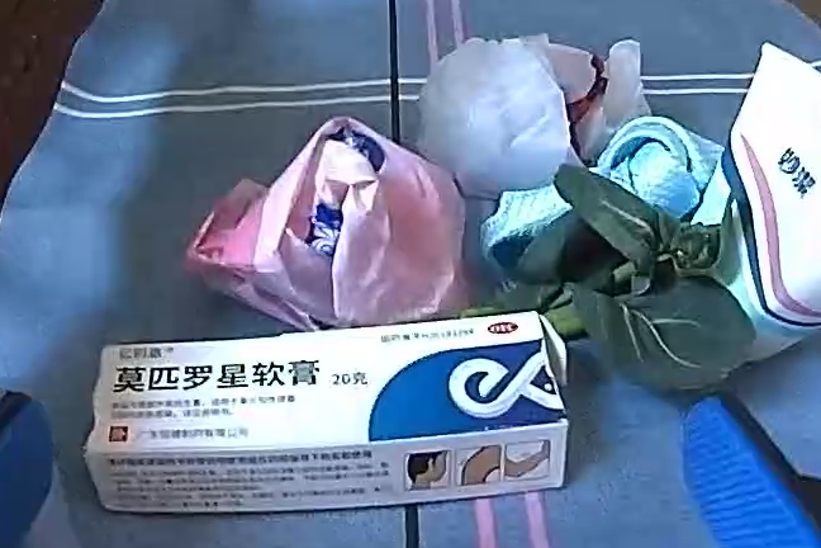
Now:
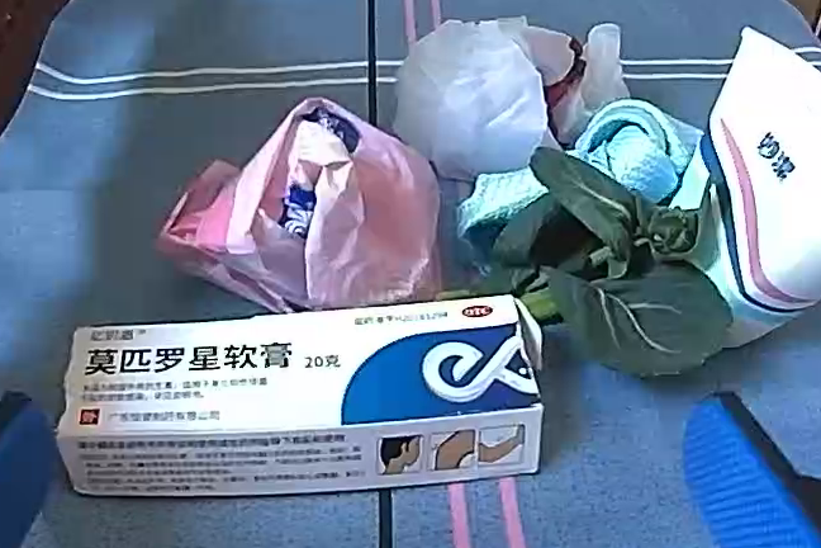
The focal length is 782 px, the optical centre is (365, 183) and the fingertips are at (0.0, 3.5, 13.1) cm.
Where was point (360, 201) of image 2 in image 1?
[386, 219]
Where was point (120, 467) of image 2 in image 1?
[150, 483]
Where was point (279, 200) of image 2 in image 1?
[306, 219]
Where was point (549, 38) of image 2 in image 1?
[570, 55]
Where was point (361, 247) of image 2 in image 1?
[388, 265]
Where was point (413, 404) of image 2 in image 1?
[440, 419]
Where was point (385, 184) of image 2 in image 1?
[411, 202]
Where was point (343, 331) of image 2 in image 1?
[370, 349]
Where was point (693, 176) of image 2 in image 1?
[715, 192]
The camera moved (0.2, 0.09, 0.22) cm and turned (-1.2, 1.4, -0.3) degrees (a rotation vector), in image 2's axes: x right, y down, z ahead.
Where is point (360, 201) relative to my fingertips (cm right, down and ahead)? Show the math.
Match in image 1: (386, 219)
Lens distortion: small
Corrected for the turn = (386, 219) rotated by (1.2, -1.4, 0.3) degrees = (367, 203)
Shift in x = 367 - 360 = 7 px, too small to triangulate
Depth by eye ≈ 22.8 cm
Right of the camera = (x - centre x) × depth / focal length = (360 - 365) × 22.8 / 782 = -0.1 cm
Down from the camera = (y - centre y) × depth / focal length = (201 - 183) × 22.8 / 782 = 0.5 cm
Offset = (right, down, depth) - fingertips = (-0.1, 0.5, 22.8) - (0.0, 3.5, 13.1) = (-0.1, -3.0, 9.7) cm
Would closing now pinch that exact spot? no
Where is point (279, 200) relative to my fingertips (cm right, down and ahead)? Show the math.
Match in image 1: (306, 219)
Lens distortion: small
Corrected for the turn = (306, 219) rotated by (1.2, -1.4, 0.3) degrees = (287, 202)
Shift in x = 287 - 279 = 8 px, too small to triangulate
Depth by eye ≈ 22.3 cm
Right of the camera = (x - centre x) × depth / focal length = (279 - 365) × 22.3 / 782 = -2.5 cm
Down from the camera = (y - centre y) × depth / focal length = (200 - 183) × 22.3 / 782 = 0.5 cm
Offset = (right, down, depth) - fingertips = (-2.5, 0.5, 22.3) - (0.0, 3.5, 13.1) = (-2.5, -3.0, 9.2) cm
Would closing now pinch that exact spot? no
